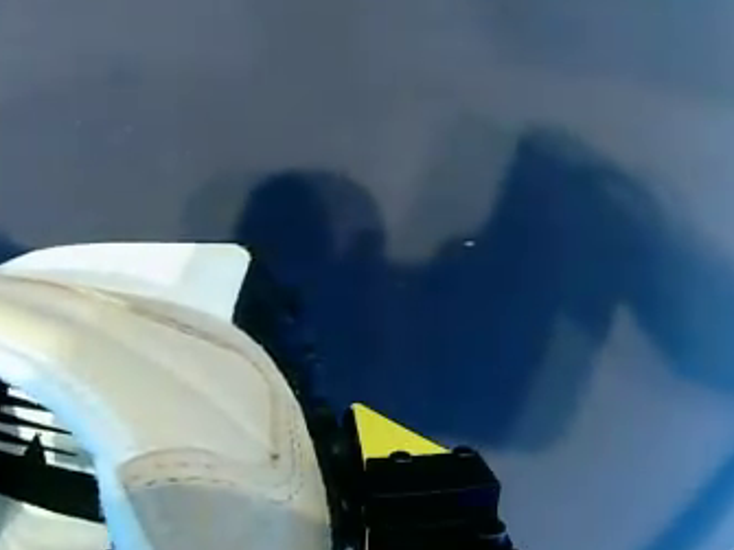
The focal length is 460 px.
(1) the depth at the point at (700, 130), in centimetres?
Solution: approx. 27.3 cm
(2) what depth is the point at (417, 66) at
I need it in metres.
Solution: approx. 0.218 m
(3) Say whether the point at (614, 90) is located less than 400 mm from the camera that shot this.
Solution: yes
